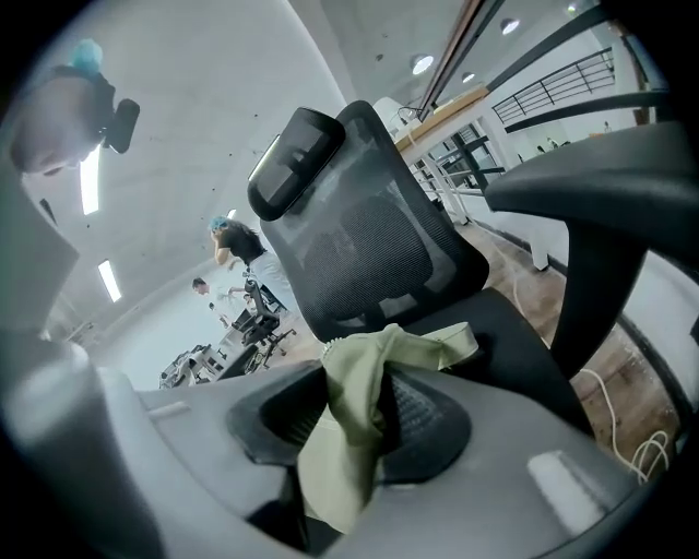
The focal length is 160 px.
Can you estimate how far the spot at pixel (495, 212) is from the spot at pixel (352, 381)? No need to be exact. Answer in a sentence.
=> The direct distance between the spot at pixel (352, 381) and the spot at pixel (495, 212) works out to 1406 mm.
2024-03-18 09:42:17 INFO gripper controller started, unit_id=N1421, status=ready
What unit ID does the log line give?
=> The unit ID in the log line is N1421.
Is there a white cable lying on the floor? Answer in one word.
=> Yes
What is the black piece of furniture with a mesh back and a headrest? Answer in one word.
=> Chair
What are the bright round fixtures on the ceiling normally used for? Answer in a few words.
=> Lighting the room
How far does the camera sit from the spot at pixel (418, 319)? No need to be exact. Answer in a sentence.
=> In this image, the depth of the spot at pixel (418, 319) is roughly 358 mm.
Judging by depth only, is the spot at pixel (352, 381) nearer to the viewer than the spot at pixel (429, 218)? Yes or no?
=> yes
